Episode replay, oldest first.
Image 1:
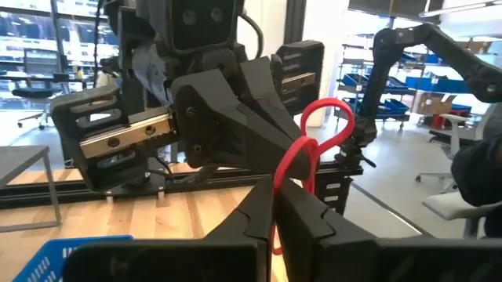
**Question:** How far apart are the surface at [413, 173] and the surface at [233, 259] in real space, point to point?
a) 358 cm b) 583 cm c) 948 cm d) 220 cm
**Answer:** a

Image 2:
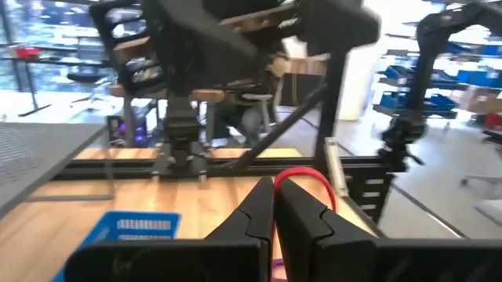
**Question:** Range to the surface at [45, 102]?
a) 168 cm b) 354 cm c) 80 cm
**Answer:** b

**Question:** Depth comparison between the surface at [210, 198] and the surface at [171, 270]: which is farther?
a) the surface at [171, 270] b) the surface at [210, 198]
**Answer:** b

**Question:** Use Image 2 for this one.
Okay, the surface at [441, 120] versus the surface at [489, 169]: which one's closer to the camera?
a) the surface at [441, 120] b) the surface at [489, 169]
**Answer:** b

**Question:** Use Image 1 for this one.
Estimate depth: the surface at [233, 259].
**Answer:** 3 cm

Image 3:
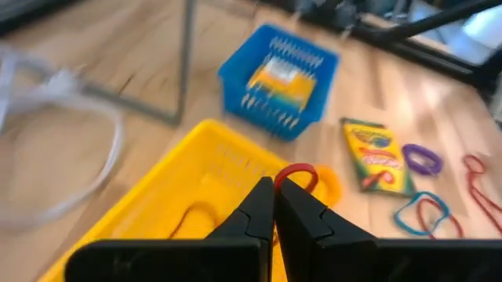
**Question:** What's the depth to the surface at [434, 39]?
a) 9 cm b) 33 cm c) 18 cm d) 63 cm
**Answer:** d

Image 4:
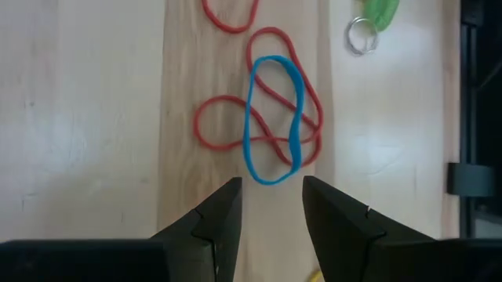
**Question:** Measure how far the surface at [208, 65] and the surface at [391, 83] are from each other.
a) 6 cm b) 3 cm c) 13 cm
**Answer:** c

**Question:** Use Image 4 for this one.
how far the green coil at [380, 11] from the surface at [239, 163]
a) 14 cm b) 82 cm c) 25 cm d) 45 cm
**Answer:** a

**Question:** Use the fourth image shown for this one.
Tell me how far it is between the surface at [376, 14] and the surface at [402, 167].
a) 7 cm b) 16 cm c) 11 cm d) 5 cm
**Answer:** c

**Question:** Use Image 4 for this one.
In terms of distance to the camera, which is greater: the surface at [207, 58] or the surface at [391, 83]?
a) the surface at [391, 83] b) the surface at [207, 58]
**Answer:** a

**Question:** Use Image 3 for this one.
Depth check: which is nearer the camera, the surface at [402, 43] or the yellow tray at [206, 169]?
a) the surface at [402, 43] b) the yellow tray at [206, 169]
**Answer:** b

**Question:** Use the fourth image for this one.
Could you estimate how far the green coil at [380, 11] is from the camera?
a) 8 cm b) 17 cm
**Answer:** b

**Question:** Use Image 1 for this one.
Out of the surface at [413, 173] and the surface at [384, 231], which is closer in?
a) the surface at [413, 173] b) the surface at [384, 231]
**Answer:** b

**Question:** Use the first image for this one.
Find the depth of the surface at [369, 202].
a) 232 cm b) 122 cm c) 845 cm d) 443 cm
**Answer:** a

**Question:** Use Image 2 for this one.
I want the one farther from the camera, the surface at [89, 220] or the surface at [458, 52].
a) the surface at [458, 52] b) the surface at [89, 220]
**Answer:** a

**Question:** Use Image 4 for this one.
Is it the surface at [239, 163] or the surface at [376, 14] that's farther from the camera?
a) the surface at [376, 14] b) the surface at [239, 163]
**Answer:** a

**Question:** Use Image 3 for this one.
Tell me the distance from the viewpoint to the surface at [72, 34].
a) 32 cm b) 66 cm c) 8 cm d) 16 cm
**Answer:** a

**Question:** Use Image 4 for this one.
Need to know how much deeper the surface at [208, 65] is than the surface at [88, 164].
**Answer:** 2 cm

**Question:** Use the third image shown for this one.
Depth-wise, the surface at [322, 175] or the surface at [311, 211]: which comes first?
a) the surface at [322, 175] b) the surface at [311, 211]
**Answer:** b

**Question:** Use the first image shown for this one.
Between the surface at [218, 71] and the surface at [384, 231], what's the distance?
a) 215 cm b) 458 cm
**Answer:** a

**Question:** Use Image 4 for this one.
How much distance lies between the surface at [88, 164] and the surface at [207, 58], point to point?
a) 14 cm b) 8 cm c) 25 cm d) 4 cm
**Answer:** b

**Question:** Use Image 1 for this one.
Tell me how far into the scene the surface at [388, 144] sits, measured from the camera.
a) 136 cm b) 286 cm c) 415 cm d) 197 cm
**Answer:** c

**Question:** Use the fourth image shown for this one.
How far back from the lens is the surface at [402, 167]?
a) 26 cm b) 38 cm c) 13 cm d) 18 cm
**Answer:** d

